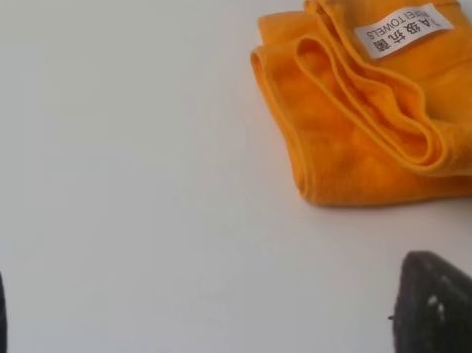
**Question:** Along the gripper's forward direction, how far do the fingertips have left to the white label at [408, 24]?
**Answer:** Approx. 363 mm.

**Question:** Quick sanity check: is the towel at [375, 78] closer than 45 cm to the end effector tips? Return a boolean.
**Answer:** True

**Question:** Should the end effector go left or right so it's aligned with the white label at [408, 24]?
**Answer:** Right.

